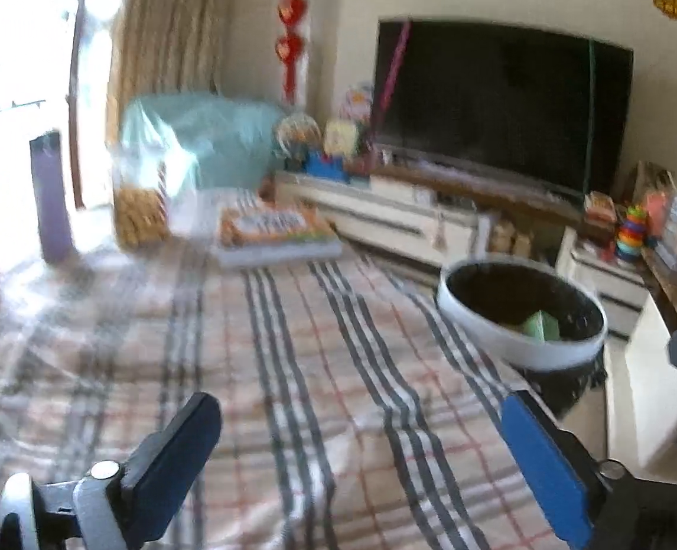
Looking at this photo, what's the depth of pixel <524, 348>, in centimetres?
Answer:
28.5 centimetres or so.
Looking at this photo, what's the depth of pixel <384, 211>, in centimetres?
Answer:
163.4 centimetres or so.
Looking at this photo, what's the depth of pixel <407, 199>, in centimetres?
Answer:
160.4 centimetres or so.
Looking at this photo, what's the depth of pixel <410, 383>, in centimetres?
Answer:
26.9 centimetres or so.
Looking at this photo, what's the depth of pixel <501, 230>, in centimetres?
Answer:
137.6 centimetres or so.
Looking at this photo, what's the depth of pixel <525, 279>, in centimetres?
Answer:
44.0 centimetres or so.
